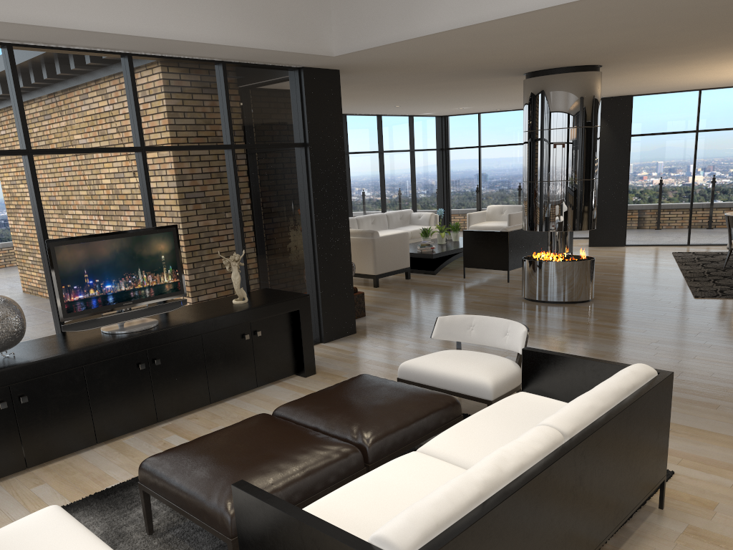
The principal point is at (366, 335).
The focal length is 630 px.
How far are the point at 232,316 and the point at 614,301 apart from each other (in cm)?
502

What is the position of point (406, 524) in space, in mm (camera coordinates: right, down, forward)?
(116, 551, 1843)

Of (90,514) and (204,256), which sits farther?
(204,256)

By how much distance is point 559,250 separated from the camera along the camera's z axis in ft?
25.3

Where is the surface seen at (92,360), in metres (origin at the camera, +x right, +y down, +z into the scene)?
(-1.83, 0.17, 4.23)

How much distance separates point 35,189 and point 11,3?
123 centimetres

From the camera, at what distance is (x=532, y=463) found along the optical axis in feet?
7.33

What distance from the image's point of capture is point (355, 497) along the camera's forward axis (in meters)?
2.56

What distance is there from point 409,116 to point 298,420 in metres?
10.9

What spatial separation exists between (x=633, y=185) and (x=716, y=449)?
918 centimetres

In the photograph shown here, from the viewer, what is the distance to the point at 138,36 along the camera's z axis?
14.1 ft

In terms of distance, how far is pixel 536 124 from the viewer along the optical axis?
293 inches

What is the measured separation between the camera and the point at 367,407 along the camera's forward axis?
3.58m

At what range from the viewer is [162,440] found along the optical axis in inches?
177

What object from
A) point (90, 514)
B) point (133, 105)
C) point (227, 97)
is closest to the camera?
point (90, 514)

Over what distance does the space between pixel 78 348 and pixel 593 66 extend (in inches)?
243

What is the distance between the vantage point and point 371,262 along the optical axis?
9.48 meters

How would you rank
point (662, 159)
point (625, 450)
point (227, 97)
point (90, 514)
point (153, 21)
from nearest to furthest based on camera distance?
1. point (625, 450)
2. point (90, 514)
3. point (153, 21)
4. point (227, 97)
5. point (662, 159)

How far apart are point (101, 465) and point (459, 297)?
5.48 m

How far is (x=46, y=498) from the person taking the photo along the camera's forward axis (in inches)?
149

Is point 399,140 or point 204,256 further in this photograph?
point 399,140

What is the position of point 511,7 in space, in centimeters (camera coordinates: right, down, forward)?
(99, -225, 433)

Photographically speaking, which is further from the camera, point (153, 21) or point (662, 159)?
point (662, 159)
